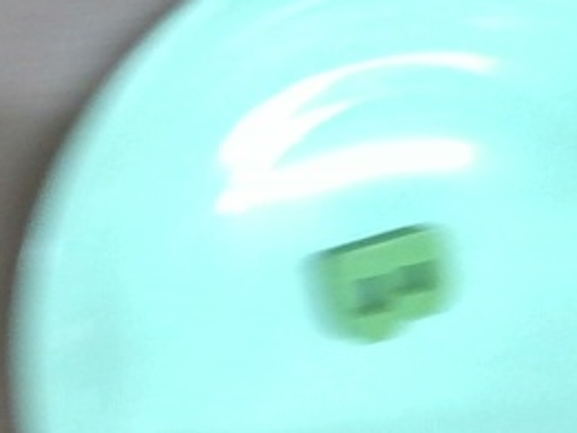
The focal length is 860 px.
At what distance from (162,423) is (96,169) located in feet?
0.21

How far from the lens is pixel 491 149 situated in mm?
223

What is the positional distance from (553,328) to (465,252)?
0.105 ft

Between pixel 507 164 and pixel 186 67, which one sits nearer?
pixel 186 67

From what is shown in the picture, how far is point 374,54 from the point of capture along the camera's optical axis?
211mm

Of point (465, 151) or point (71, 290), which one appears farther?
point (465, 151)

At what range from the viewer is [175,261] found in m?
0.20

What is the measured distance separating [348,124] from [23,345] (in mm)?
95

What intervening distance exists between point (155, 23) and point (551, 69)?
96 millimetres

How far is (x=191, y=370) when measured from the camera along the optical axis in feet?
0.68

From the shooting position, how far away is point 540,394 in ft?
0.76

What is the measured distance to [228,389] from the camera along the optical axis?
211 millimetres

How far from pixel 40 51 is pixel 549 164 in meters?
0.13

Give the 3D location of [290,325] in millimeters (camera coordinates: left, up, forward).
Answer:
(0, -27, 214)

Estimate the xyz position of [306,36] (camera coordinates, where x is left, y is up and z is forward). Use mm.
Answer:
(-3, 41, 204)

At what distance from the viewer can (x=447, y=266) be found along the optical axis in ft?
0.73

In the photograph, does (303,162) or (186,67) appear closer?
(186,67)

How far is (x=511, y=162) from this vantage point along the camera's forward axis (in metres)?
0.23

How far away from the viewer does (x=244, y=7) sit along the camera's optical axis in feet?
0.63

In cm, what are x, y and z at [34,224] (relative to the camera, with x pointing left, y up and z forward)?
(6.1, -0.2, 20.0)
